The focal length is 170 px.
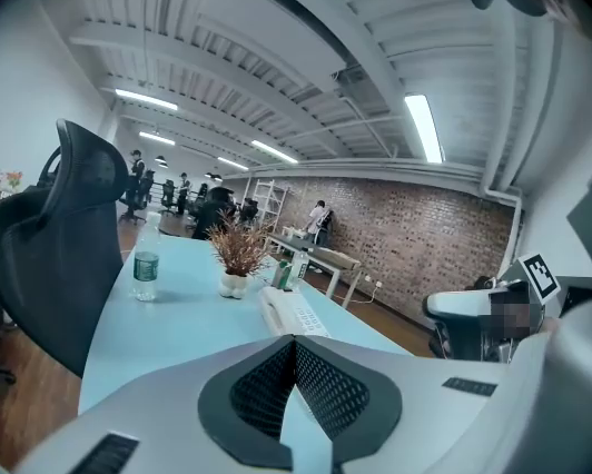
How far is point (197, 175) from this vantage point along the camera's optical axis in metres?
4.764

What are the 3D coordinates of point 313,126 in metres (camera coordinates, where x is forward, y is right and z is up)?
(2.952, 0.323, 2.141)

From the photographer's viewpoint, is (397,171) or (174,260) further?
(397,171)

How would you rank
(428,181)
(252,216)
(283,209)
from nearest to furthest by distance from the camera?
(428,181), (252,216), (283,209)

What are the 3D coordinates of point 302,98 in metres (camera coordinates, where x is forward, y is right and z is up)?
(2.434, 0.096, 2.348)

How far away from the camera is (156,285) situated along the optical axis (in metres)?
0.358

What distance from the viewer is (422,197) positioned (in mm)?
2870

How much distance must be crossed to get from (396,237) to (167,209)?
18.296 feet

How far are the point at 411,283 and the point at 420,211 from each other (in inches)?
55.61

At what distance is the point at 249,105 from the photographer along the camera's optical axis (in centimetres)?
288.5

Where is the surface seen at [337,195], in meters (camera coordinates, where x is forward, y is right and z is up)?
(4.245, 1.072, 1.091)

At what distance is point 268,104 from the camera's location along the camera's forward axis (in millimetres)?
2322

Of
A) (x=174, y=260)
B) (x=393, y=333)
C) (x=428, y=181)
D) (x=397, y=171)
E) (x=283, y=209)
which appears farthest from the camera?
(x=283, y=209)

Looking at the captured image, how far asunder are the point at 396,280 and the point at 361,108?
121.51 inches

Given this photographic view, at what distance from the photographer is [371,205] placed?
361.0cm

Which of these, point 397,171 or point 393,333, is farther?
point 397,171

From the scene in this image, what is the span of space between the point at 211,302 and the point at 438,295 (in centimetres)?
53.1

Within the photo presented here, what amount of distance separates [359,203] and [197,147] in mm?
4971

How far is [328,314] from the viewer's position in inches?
23.87

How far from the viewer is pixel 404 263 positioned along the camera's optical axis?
2932 millimetres

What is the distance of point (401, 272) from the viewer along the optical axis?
294.5cm

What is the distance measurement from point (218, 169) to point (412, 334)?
259.32 inches

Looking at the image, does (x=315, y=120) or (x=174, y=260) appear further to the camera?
(x=315, y=120)
